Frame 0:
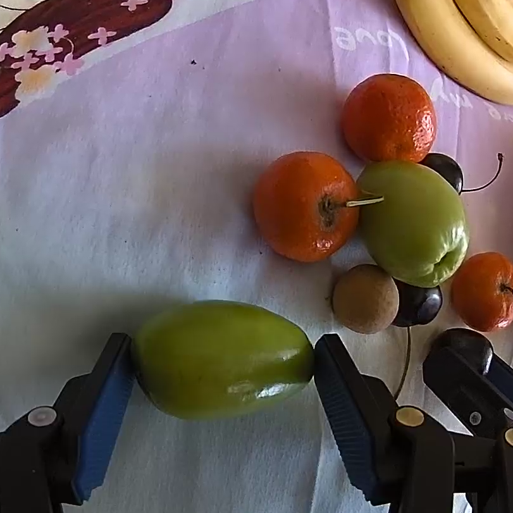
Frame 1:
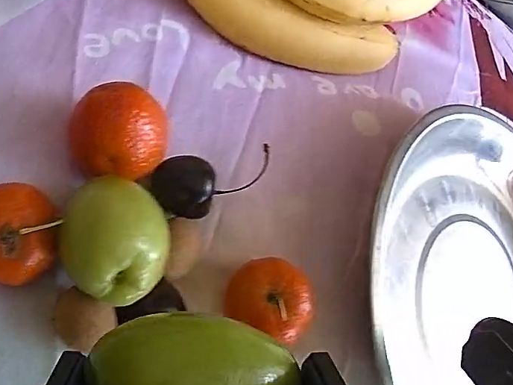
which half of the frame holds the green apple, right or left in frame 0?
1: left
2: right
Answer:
2: right
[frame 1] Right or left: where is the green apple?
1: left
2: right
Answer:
1: left
